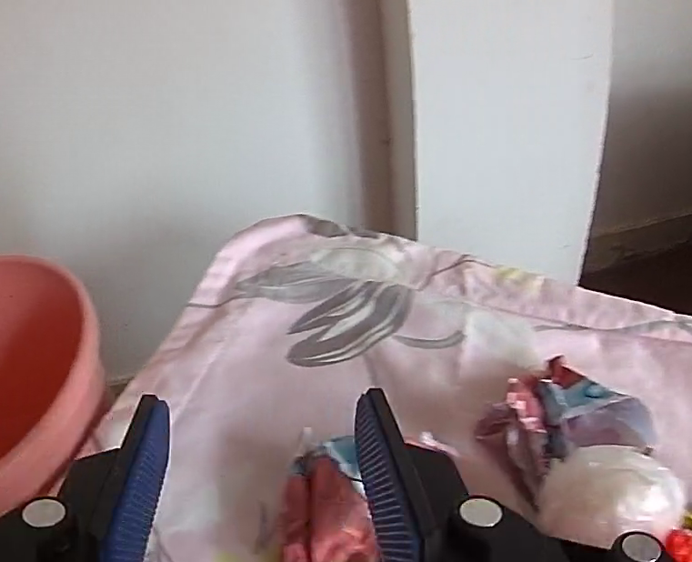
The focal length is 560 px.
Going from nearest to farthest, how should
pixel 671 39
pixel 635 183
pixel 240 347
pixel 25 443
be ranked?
pixel 25 443, pixel 240 347, pixel 671 39, pixel 635 183

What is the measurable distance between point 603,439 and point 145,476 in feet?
0.70

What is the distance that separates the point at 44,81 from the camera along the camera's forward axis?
56.4cm

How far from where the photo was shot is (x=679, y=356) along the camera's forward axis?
0.935 ft

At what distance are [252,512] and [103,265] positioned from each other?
0.58 meters

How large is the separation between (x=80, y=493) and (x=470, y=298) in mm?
280

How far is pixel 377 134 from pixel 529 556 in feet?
2.26

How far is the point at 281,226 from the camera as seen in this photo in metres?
0.40

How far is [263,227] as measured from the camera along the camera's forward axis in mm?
401

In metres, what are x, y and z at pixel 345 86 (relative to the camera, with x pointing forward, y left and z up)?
(0.669, -0.003, 0.241)

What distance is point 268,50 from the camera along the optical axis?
62.0 centimetres

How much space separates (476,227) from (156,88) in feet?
1.42

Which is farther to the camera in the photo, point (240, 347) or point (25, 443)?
point (240, 347)

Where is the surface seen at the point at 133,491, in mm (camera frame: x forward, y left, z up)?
(87, 36, -37)

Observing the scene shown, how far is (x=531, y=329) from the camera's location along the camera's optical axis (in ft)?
1.03

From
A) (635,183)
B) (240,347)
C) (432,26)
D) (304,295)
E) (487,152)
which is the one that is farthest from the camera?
(635,183)

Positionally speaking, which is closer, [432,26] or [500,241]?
[432,26]

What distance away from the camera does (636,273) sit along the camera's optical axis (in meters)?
1.12

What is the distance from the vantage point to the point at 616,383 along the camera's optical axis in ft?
0.94

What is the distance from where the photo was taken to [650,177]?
1058 mm

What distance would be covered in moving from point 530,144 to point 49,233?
2.087 ft

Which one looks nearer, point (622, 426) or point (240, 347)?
point (622, 426)

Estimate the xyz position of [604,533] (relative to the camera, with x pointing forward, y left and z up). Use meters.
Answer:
(0.166, -0.092, -0.087)
